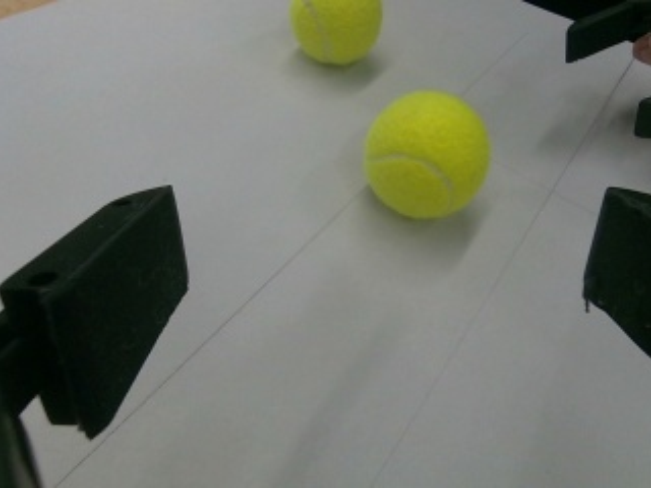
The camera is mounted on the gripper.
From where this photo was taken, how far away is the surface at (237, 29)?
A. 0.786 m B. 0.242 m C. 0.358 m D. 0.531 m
C
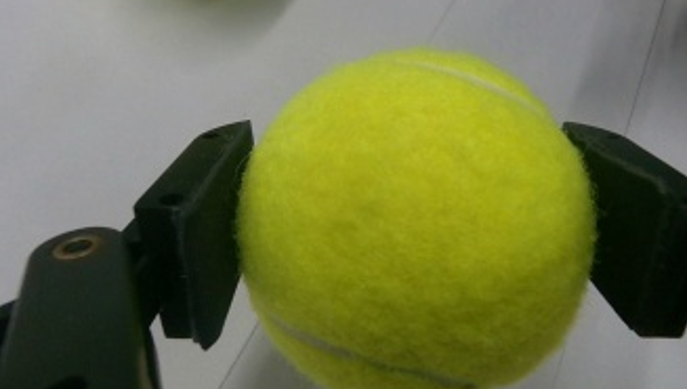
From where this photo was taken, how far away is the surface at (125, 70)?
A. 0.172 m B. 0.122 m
A
